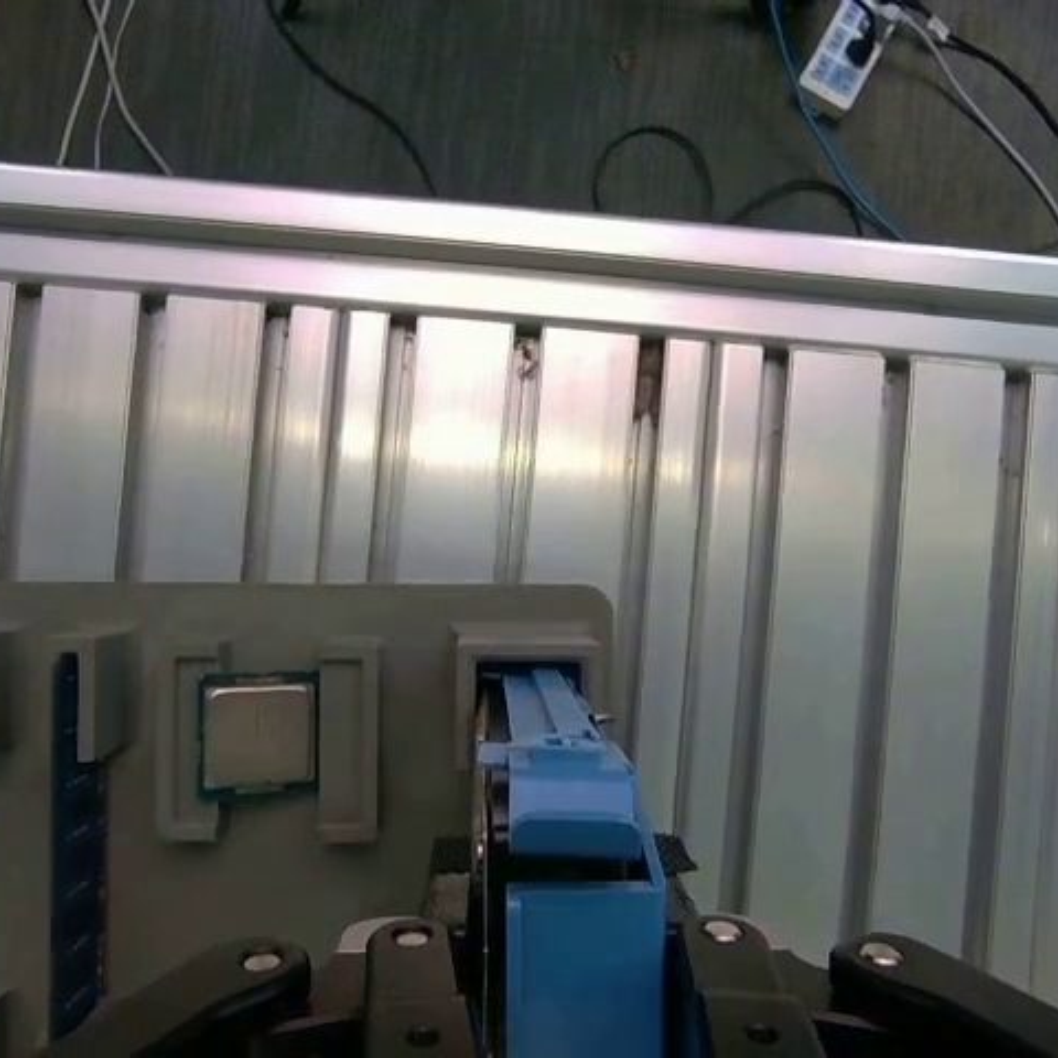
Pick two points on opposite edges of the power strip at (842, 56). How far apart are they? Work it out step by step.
Real span ≈ 7.4 cm
Opposite edges: (820, 44), (870, 72)
Apparent span = √((870 − 820)² + (72 − 44)²) = 57 px
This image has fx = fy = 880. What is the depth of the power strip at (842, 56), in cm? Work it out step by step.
Depth = focal length × real span / apparent span = 880 × 7.4 / 57 = 114.2 cm
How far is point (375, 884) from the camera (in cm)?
26.5
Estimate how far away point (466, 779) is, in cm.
26.6
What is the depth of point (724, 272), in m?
0.282
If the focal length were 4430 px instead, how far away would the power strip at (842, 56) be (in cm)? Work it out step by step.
Depth = focal length × real span / apparent span = 4430 × 7.4 / 57 = 575.1 cm
